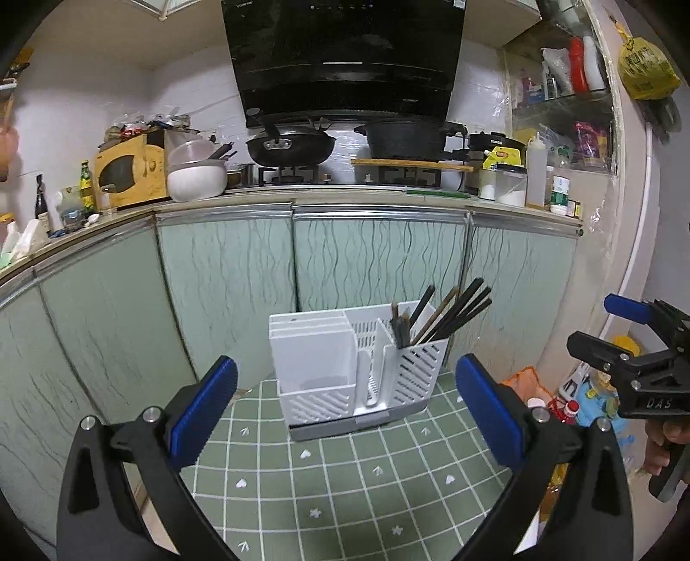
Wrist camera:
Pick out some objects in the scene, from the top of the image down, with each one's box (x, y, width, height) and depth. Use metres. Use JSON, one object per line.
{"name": "black cooking pot", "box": [247, 110, 88, 57], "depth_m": 0.720}
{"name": "black cooking pot", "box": [354, 118, 113, 44], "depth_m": 0.754}
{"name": "white plastic bottle", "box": [526, 132, 21, 78], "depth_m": 0.588}
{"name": "white bowl", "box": [167, 160, 60, 42], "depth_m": 0.619}
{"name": "black chopstick", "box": [421, 277, 62, 66], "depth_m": 0.317}
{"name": "black chopstick", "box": [432, 298, 60, 42], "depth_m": 0.326}
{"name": "white plastic utensil rack", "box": [269, 305, 179, 135], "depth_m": 0.344}
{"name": "black chopstick", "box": [401, 313, 10, 35], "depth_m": 0.275}
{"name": "black chopstick", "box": [391, 317, 12, 32], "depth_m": 0.267}

